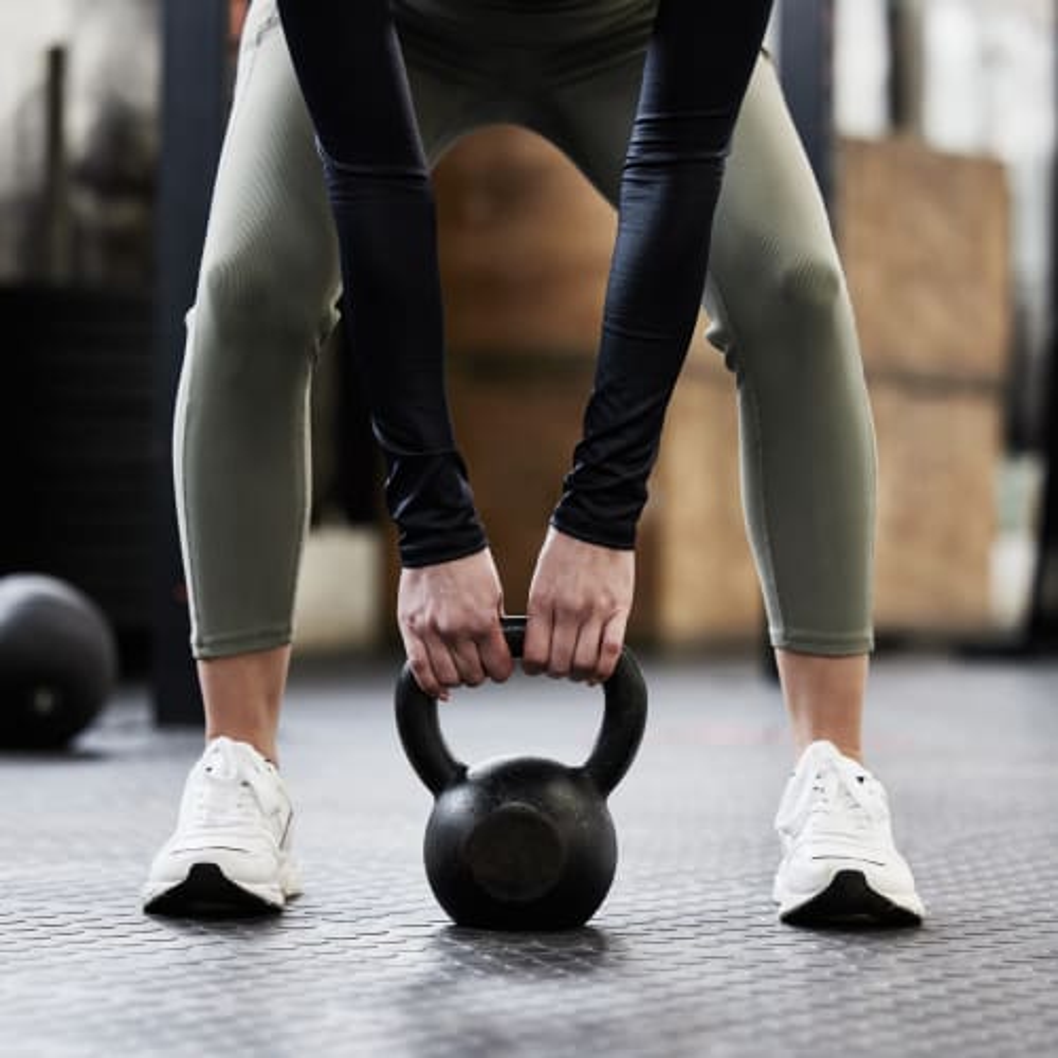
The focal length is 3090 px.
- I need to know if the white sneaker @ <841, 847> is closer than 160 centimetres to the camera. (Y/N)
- N
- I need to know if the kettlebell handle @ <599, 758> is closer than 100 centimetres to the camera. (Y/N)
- N
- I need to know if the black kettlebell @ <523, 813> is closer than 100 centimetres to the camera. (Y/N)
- N
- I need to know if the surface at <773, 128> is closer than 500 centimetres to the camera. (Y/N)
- Y
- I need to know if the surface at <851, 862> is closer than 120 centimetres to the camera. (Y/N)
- N
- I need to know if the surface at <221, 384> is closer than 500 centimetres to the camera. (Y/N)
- Y
